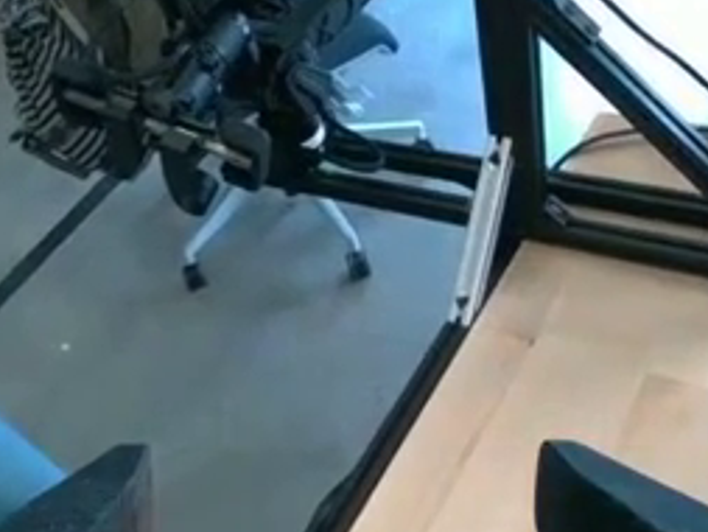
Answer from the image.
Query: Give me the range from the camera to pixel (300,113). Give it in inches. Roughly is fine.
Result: It's 35 in away.
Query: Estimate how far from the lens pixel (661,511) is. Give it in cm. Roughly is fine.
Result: 9 cm, roughly.
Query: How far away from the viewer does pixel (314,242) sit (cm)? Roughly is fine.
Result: Maybe 216 cm.
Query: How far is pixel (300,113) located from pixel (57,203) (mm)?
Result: I get 1871 mm.
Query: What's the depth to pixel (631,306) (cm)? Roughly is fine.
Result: Looks like 74 cm.
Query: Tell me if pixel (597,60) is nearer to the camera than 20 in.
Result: no
